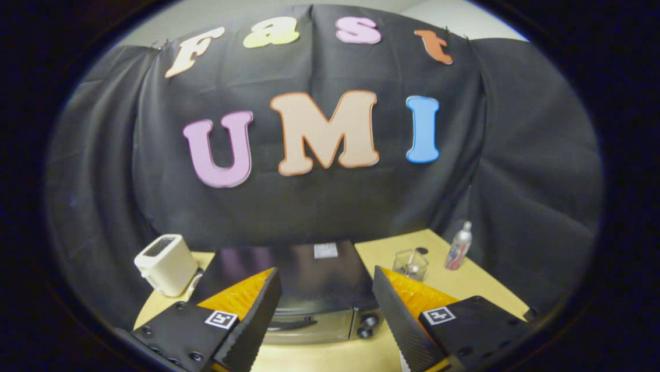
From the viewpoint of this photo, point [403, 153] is 693 mm away.
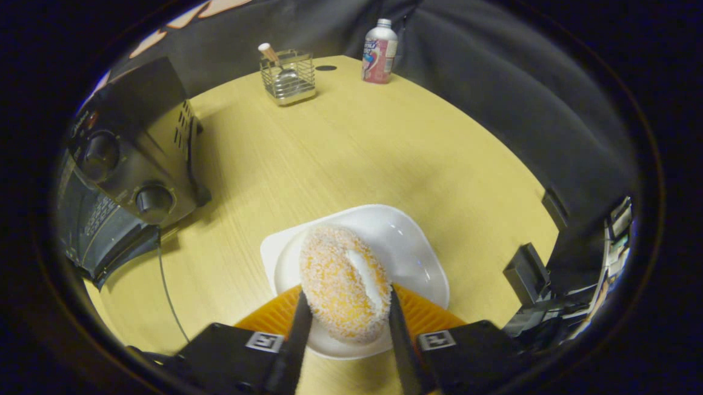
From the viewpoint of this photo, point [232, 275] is 149 mm away.
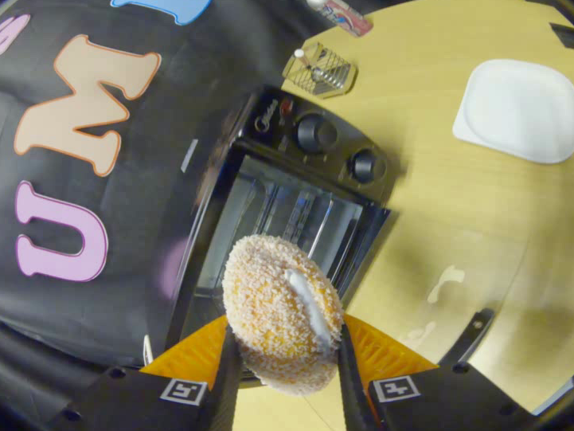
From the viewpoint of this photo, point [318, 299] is 108 mm away.
